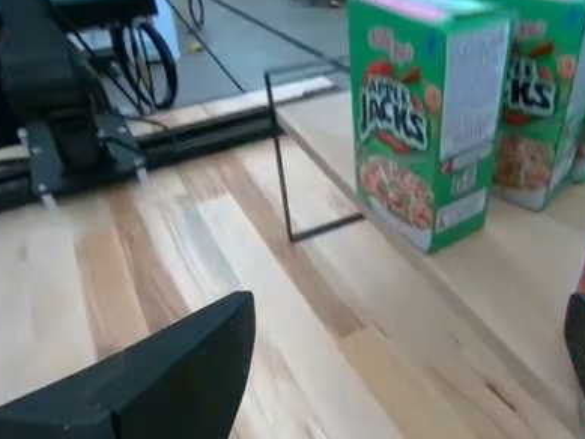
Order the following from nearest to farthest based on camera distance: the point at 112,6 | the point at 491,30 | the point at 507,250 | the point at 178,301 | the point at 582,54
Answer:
the point at 491,30 → the point at 582,54 → the point at 507,250 → the point at 178,301 → the point at 112,6

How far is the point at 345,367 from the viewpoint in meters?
0.386

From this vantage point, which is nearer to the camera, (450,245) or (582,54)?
(582,54)

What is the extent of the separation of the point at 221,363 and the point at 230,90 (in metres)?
3.212

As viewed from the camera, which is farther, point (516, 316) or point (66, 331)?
point (66, 331)

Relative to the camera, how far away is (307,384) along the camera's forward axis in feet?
1.246

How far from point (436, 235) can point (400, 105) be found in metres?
0.071

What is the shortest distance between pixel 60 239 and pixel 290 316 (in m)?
0.290

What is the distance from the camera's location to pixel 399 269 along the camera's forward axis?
471 mm

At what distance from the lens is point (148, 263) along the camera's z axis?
524 millimetres

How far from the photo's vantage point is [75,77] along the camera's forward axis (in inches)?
22.99

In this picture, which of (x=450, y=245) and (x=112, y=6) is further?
(x=112, y=6)

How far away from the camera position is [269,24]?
14.201 ft

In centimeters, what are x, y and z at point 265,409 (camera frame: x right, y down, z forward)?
(-1.9, 14.2, 36.7)

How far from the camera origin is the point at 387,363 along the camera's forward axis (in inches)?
15.12

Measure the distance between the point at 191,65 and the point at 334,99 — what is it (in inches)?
133.02

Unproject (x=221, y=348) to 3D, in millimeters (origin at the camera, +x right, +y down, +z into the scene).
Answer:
(-12, 23, 89)

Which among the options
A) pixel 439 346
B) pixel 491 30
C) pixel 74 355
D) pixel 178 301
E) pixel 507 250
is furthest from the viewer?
pixel 178 301

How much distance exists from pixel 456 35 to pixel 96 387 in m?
0.185

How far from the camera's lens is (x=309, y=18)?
4402mm

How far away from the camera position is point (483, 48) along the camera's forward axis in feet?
0.669

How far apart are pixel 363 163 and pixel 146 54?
1413 millimetres

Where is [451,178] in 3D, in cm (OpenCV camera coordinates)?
(8.0, -2.1, 23.5)
